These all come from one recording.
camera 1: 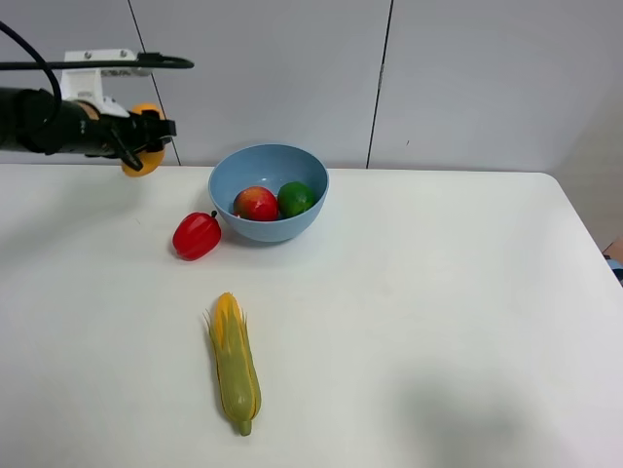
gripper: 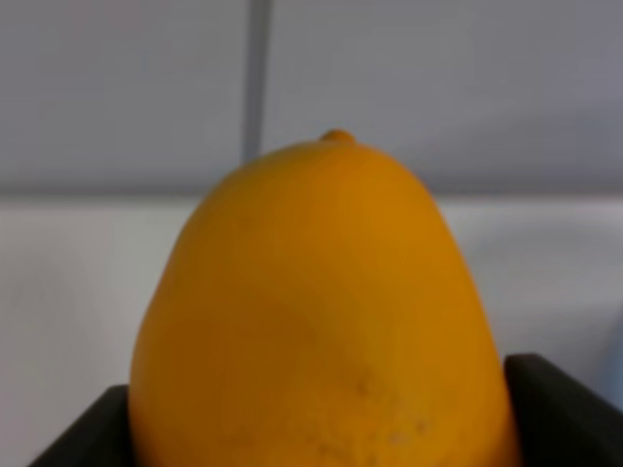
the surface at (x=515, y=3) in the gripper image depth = 22cm
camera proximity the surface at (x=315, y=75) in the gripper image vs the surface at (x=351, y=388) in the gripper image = The surface at (x=351, y=388) in the gripper image
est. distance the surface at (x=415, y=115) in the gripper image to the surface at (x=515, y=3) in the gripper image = 5cm
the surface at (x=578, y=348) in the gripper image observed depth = 24cm
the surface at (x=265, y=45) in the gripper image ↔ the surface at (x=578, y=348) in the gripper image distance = 16cm
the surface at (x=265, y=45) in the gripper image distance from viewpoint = 22cm
